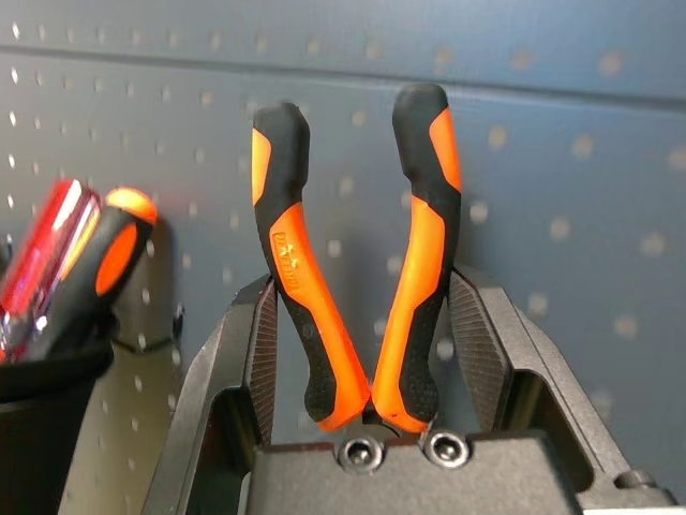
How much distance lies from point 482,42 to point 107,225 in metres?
0.187

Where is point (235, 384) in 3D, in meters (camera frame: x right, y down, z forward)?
(-0.022, 0.027, 0.092)

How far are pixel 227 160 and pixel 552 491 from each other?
0.194 metres

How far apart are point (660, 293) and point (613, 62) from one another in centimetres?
7.8

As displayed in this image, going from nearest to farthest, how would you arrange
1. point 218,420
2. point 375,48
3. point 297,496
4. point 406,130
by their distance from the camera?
point 297,496, point 218,420, point 406,130, point 375,48

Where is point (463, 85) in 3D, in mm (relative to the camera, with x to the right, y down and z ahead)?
(48, -66, 160)

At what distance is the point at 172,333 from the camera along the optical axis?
244mm

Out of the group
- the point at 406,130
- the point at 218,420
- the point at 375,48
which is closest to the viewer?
the point at 218,420

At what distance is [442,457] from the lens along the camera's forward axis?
0.221ft

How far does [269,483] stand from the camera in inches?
2.57

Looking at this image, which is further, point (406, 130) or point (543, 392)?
point (406, 130)

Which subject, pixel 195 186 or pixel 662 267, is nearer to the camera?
pixel 662 267

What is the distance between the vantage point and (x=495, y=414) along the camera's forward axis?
3.76 inches

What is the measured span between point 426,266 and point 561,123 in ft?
0.242

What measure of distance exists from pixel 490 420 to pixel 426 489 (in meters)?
0.044

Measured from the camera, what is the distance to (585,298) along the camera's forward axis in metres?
0.150

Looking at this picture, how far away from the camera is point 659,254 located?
140mm

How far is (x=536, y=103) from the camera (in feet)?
0.489

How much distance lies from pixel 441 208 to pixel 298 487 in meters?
0.087

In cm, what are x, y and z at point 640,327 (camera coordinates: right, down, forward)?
(10.4, 2.4, 14.4)

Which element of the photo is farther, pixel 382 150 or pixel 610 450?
pixel 382 150

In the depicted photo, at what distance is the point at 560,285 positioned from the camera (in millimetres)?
153

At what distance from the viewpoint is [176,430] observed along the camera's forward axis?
0.082 meters
